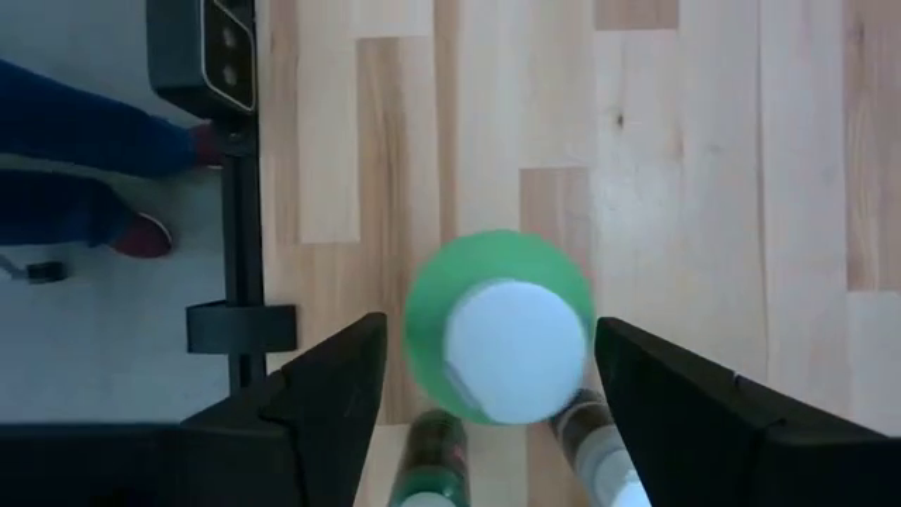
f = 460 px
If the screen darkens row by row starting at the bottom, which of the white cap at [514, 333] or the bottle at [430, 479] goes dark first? The bottle.
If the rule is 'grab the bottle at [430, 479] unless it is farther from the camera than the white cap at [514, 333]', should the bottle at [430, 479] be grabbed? No.
